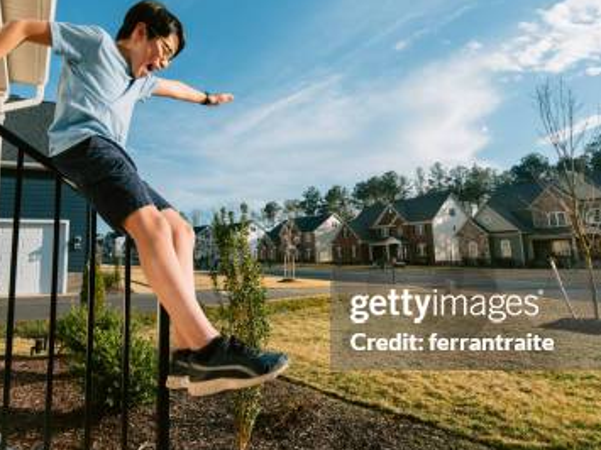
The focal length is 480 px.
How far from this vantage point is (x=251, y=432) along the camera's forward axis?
3.48 metres

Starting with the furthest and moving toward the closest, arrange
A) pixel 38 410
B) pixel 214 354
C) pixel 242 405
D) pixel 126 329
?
pixel 38 410
pixel 242 405
pixel 126 329
pixel 214 354

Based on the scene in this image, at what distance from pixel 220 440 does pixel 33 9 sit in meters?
4.44

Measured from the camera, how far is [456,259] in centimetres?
4138

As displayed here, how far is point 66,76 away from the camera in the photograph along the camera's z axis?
59.8 inches

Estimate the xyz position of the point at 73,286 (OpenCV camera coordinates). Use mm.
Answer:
(-8348, 2269, 16905)

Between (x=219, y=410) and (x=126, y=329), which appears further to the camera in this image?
(x=219, y=410)

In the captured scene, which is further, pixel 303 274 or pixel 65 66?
pixel 303 274

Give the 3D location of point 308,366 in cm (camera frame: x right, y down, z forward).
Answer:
(6, 166, 587)

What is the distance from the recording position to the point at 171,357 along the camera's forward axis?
5.24 ft

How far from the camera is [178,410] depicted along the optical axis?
393 centimetres

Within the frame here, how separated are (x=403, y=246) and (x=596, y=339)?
117 ft

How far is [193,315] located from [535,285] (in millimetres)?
19831

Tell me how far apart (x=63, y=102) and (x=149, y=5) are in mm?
479

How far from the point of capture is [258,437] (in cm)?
350

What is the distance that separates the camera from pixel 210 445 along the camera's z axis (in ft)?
10.6

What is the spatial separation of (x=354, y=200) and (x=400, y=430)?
70.5 m

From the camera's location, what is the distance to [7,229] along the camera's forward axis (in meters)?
15.4

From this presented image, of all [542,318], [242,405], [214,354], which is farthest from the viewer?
[542,318]

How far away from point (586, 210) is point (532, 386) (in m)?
9.87

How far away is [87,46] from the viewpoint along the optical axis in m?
1.52

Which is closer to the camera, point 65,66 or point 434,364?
point 65,66

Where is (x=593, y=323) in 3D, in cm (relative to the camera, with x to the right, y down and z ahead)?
(480, 163, 889)
